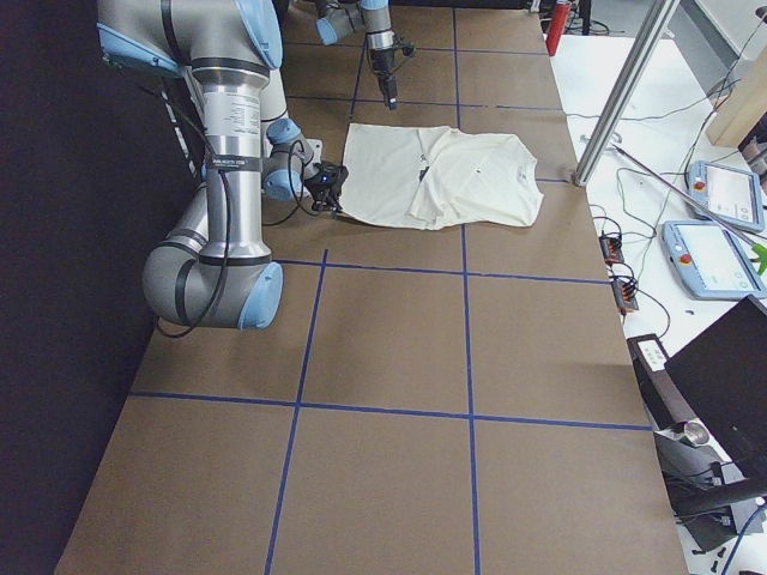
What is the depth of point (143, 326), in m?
1.162
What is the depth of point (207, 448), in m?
0.963
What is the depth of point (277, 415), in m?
1.005
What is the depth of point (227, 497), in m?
0.908
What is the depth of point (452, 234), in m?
1.315
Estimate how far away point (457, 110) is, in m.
1.682
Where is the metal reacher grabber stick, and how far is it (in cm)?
(750, 231), 144.5 cm
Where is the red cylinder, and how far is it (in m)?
(561, 17), 1.960 m
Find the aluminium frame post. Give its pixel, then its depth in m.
(621, 98), 1.172 m
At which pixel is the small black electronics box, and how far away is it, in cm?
(610, 246), 137.7 cm
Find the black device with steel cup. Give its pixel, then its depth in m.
(702, 484), 0.978 m
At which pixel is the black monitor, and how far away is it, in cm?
(720, 375), 86.8 cm
